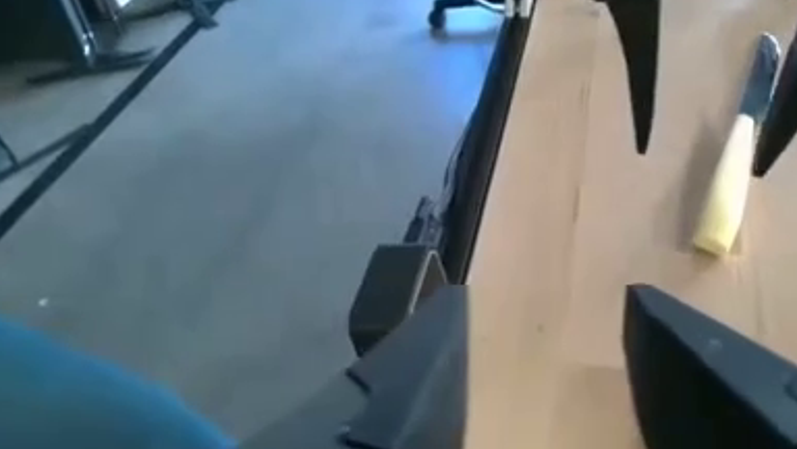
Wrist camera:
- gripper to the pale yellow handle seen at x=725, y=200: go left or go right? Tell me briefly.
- The pale yellow handle seen at x=725, y=200? right.
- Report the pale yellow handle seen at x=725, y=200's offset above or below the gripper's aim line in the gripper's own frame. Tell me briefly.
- The gripper should go 6.7 cm down.
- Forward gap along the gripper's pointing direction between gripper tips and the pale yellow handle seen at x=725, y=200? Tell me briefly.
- Approximately 22.1 cm.
